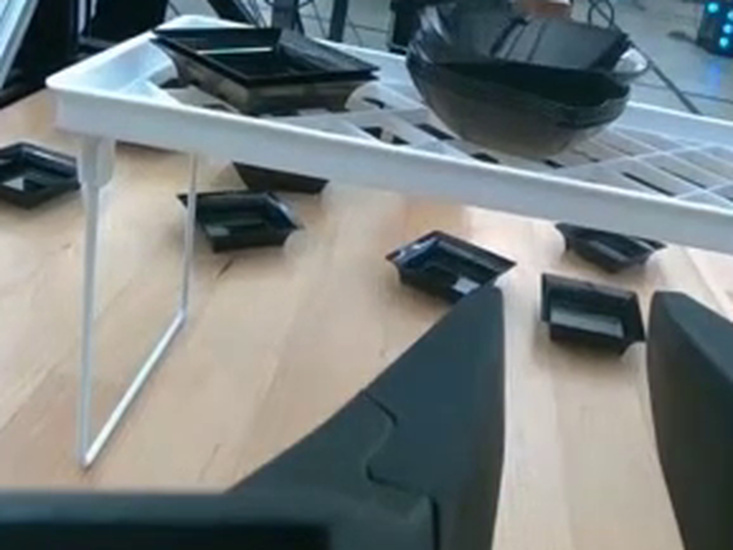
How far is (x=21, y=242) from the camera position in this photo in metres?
0.484

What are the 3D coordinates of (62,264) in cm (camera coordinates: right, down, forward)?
(-15.8, -0.7, 46.8)

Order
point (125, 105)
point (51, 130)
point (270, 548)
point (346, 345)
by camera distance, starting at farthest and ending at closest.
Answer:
1. point (51, 130)
2. point (346, 345)
3. point (125, 105)
4. point (270, 548)

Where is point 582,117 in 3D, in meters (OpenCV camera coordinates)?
(0.077, -0.056, 0.284)

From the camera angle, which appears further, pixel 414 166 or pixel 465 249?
pixel 465 249

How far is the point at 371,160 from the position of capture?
0.262 meters

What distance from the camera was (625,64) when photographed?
0.297m

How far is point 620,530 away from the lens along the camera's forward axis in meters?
0.340

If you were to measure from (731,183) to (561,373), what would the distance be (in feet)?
0.569

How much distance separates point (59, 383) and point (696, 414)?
1.117ft

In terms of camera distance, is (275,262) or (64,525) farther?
(275,262)

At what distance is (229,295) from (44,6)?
39.4 cm

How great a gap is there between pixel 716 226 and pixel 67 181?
41.7 centimetres

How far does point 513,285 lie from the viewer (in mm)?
520

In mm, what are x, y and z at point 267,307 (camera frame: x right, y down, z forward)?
(-51, 17, 459)

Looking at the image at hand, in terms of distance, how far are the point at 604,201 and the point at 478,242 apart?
315 mm

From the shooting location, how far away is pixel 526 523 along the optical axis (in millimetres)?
339

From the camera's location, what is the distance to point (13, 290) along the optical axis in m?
0.439

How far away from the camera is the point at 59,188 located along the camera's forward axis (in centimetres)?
53.6

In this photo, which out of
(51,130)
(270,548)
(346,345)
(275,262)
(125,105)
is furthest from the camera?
(51,130)

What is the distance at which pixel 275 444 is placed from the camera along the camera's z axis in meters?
0.363

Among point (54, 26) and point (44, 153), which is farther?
point (54, 26)

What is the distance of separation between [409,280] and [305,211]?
0.347ft
